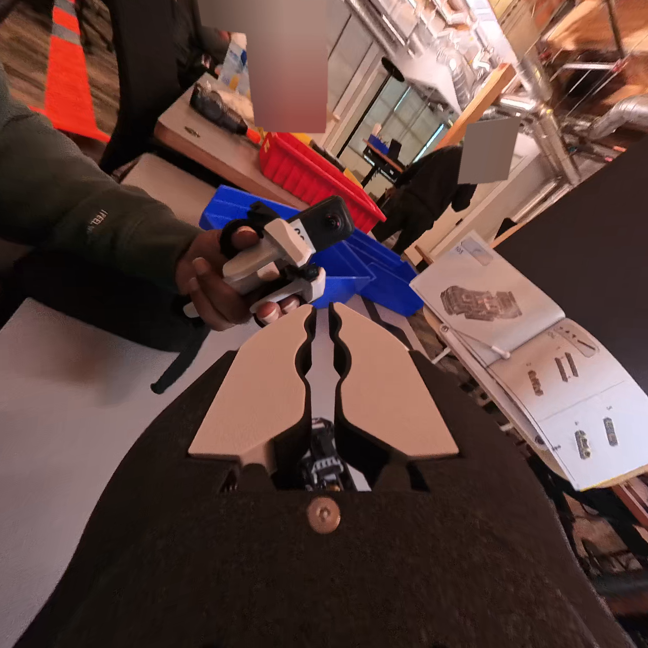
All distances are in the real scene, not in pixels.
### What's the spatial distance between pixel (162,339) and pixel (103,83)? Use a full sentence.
The direct distance between pixel (162,339) and pixel (103,83) works out to 3.50 m.

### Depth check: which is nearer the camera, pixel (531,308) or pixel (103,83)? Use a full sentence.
In the depth comparison of pixel (531,308) and pixel (103,83), the closer one is pixel (531,308).

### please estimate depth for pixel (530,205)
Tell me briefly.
Pixel (530,205) sits 4.68 m from the camera.

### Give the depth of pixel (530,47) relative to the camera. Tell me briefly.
The picture puts pixel (530,47) at a depth of 3.02 m.

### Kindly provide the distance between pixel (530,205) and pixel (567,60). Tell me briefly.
The 3D distance between pixel (530,205) and pixel (567,60) comes to 1.91 m.

